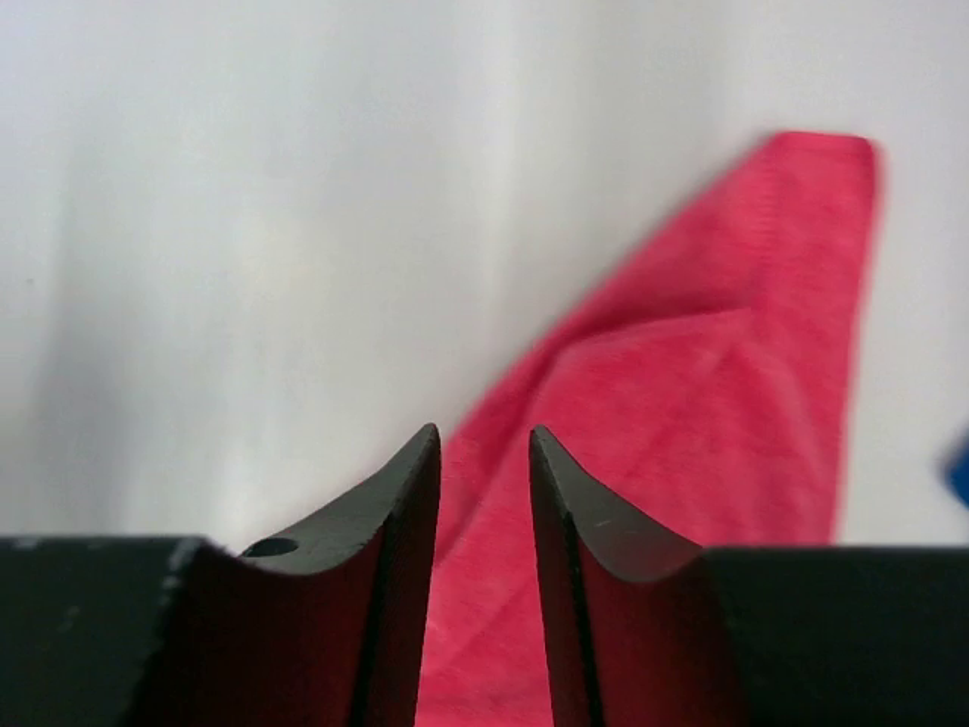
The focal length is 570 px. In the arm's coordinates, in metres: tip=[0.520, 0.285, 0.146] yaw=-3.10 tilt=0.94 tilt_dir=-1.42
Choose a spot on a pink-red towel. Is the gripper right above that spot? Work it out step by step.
Pink-red towel: at (712, 394)
Where the gripper would land: (521, 417)
Gap right in the picture ≈ 0.090 m
Gap up in the picture ≈ 0.010 m
Picture right, in the arm's axes = (cos(yaw), sin(yaw)) = (cos(-3.10), sin(-3.10)) = (-0.999, -0.042)
Picture up, in the arm's axes = (-sin(yaw), cos(yaw)) = (0.042, -0.999)
Move = gap right * picture right + gap up * picture up = 0.090 * (-0.999, -0.042) + 0.010 * (0.042, -0.999) = (-0.089, -0.014) m
New position = tip + move = (0.520, 0.285) + (-0.089, -0.014) = (0.431, 0.271) m
Distance to move = sqrt((-0.089)^2 + (-0.014)^2) = 0.090 m
Lined up (within 0.02 m)? 0.090 >= 0.02, so no
